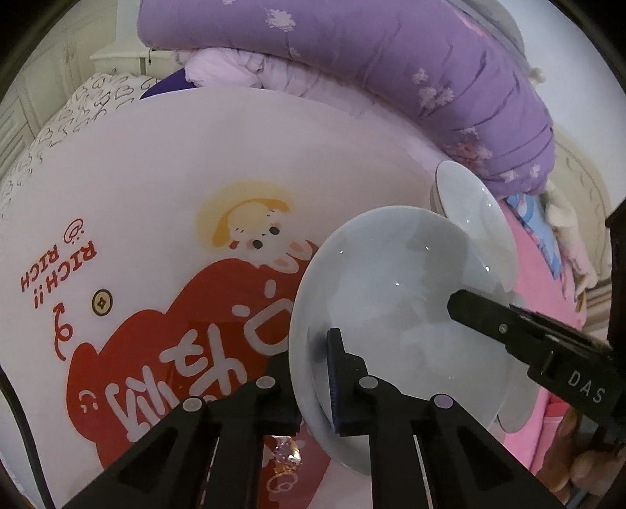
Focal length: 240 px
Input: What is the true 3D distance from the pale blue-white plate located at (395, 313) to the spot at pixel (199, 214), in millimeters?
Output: They're about 152 mm apart.
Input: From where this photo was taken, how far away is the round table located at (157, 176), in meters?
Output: Somewhere near 0.155 m.
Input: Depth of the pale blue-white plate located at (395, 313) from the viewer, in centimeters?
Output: About 16.2 cm.
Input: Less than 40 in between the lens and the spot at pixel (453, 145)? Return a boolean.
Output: True
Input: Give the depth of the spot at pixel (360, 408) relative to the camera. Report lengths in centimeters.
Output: 7.1 cm.
